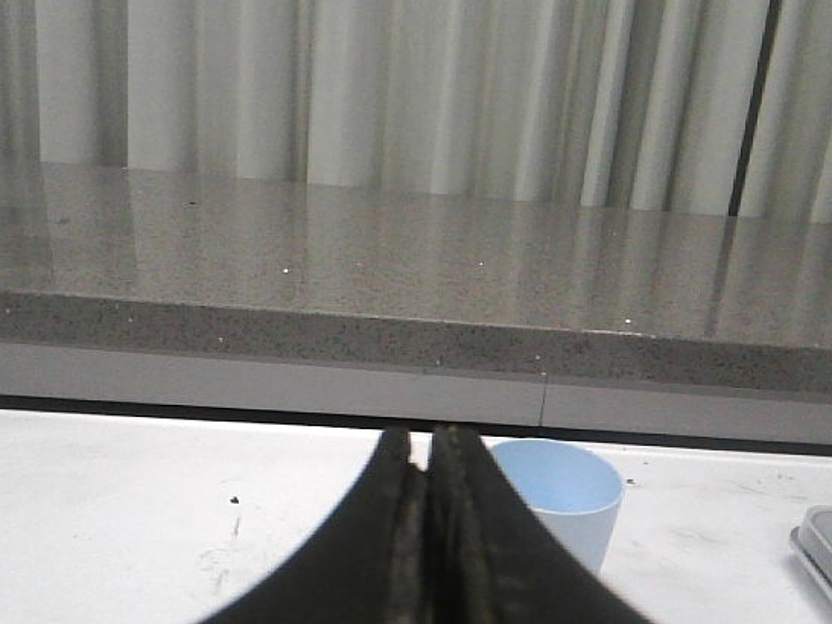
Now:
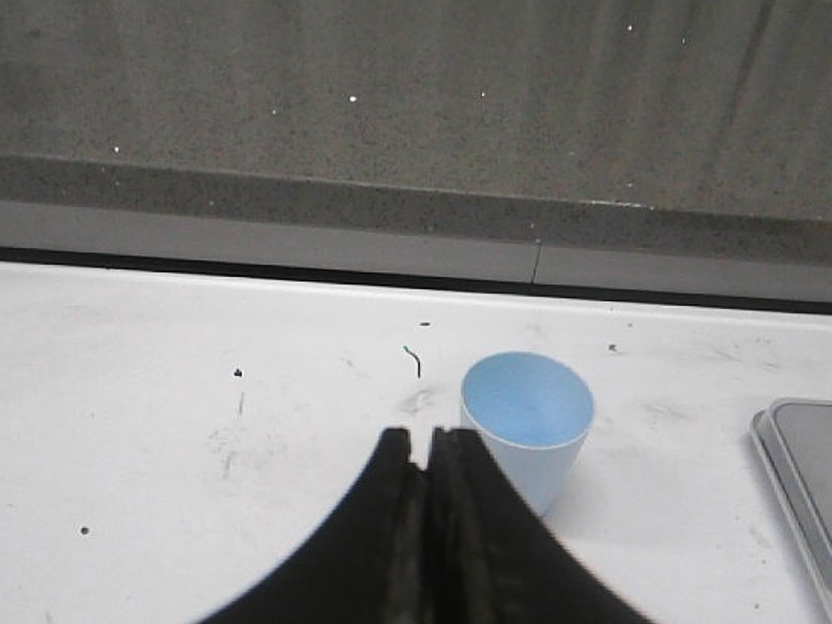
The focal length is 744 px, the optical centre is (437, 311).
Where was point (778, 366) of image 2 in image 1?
[806, 497]
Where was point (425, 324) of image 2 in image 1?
hidden
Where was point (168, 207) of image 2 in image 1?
[176, 345]
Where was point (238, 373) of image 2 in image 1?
[234, 500]
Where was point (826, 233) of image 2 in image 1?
[828, 363]
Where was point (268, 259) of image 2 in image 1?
[271, 401]
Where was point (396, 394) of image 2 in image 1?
hidden
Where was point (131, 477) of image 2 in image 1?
[110, 592]
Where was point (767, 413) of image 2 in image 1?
[805, 522]
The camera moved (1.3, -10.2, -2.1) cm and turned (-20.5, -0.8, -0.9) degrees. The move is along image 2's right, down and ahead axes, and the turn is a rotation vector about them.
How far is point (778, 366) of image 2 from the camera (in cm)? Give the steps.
Match in image 1: (806, 497)
Lens distortion: small
With the camera's turn undone = (806, 497) rotated by (20.5, 0.8, 0.9) degrees = (809, 233)
Parallax in y = 233 - 366 = -133 px
Pixels from centre = 233 - 311 = -78 px
Depth = (focal length * move down - pixels from centre * move ahead) / parallax = (744 * (-10.2) - (-78) * (-2.1)) / (-133) = (-7588.8 - 163.8) / (-133) = -7752.6 / (-133) = 58.3 cm
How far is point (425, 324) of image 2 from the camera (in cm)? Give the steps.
Match in image 1: hidden, so can't triangulate
Estimated depth: about 58.5 cm
